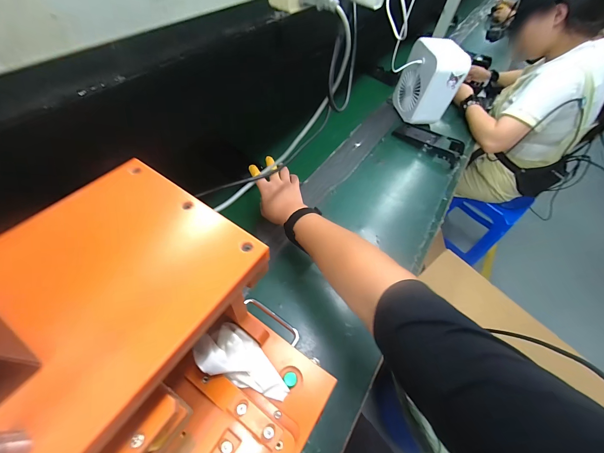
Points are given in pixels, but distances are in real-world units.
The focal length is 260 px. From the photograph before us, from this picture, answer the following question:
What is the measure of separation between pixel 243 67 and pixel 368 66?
2.141 ft

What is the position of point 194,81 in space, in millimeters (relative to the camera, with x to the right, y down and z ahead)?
(-367, -494, 889)

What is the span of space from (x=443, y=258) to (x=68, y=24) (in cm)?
106.5

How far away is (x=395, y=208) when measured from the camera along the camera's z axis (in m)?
0.669

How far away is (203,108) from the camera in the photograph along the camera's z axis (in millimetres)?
911

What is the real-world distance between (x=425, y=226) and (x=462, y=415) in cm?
48.8

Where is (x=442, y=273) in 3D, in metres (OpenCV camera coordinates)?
(0.522, 0.175, 0.970)

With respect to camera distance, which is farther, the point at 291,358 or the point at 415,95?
the point at 415,95

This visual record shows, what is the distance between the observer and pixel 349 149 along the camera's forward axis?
0.770 meters

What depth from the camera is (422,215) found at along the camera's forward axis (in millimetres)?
659

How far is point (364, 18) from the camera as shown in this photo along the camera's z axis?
1174 millimetres

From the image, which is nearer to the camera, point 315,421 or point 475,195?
point 315,421

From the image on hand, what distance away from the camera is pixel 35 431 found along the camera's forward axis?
10.0 centimetres

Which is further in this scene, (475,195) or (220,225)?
(475,195)

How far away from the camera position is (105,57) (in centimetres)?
87.1

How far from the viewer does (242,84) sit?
38.75 inches

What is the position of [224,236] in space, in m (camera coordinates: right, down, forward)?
(-0.047, 0.006, 0.157)

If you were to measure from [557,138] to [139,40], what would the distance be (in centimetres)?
144.9

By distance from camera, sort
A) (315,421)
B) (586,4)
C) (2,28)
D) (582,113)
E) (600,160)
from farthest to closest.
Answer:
1. (600,160)
2. (582,113)
3. (586,4)
4. (315,421)
5. (2,28)

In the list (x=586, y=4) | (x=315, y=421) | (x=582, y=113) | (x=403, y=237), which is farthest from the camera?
(x=582, y=113)

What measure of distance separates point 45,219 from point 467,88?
4.038 feet

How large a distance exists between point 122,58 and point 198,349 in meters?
1.064

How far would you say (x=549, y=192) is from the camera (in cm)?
120.7
